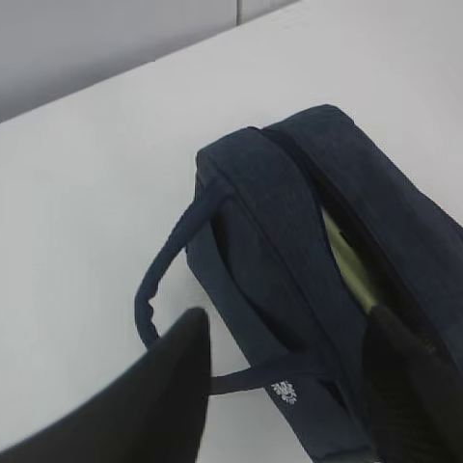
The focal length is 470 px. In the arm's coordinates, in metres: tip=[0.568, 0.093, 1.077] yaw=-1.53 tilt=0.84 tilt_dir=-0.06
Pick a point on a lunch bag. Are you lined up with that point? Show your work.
Lunch bag: at (305, 231)
Where the gripper would land if lowered straight down: (240, 419)
Gap right in the picture ≈ 0.025 m
Gap up in the picture ≈ 0.087 m
Picture right, in the arm's axes = (cos(yaw), sin(yaw)) = (cos(-1.53), sin(-1.53)) = (0.041, -0.999)
Picture up, in the arm's axes = (-sin(yaw), cos(yaw)) = (0.999, 0.041)
Move = gap right · picture right + gap up · picture up = 0.025 · (0.041, -0.999) + 0.087 · (0.999, 0.041) = (0.088, -0.021) m
Goal = tip + move = (0.568, 0.093) + (0.088, -0.021) = (0.656, 0.072) m
Length of the move = √(0.088² + (-0.021)²) = 0.090 m
Lined up (within 0.02 m)? 0.090 ≥ 0.02, so no
